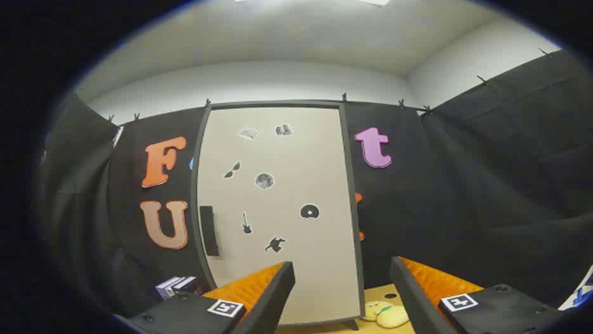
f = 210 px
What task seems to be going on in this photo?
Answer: The open gripper is facing a closed pale door and isn't holding anything, so the exact task isn't clear.
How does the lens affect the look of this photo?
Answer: It gives a wide fisheye view with curved, dark edges and a slightly soft picture.
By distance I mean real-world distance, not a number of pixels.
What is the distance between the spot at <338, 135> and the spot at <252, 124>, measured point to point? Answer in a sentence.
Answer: It's about 25 cm.
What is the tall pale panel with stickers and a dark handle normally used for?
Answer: It looks like a door, which is normally used to open or close off a space.
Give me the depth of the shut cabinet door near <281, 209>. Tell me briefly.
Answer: Around 50 cm.
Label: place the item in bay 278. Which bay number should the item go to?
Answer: The item should go to bay 278.
